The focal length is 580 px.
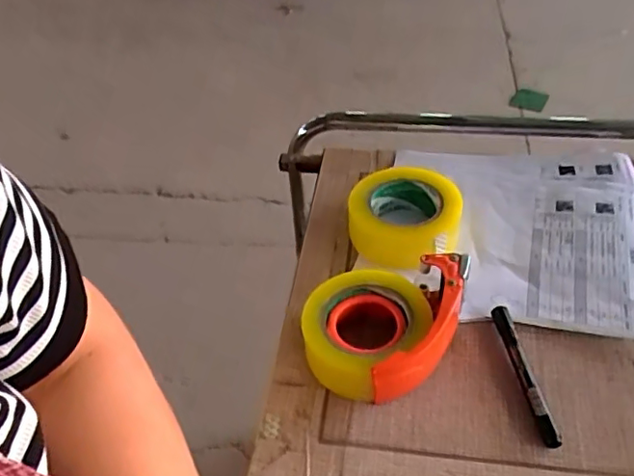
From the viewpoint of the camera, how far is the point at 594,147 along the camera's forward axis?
0.72m

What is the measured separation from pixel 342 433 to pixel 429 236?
20.9 cm

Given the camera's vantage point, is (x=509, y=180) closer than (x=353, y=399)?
No

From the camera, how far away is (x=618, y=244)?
598 mm

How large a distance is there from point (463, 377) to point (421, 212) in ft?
0.71

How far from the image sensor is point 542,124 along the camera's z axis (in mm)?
726

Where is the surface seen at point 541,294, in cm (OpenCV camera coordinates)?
(22.3, 5.6, 57.4)

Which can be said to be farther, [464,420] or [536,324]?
[536,324]

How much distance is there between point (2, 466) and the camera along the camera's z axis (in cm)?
21.9

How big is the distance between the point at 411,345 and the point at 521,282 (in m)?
0.17

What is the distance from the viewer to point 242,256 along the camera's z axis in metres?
1.93

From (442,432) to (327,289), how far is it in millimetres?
160

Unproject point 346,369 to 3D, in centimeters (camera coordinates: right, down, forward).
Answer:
(2.5, 11.3, 49.4)

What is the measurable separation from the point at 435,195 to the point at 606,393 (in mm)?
258

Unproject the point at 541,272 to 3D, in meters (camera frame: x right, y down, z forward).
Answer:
(0.231, 0.035, 0.593)

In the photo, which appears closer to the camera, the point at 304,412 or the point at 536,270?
the point at 304,412

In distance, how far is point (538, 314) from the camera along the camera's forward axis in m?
0.56

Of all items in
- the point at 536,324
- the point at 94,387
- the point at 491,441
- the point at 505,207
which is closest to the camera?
the point at 94,387

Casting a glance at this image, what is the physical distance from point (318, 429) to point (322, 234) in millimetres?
233

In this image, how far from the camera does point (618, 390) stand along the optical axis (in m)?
0.51

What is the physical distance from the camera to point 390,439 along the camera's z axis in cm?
49.1

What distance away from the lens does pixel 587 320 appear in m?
0.55

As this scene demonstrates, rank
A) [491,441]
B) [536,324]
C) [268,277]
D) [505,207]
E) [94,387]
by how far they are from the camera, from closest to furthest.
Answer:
[94,387], [491,441], [536,324], [505,207], [268,277]
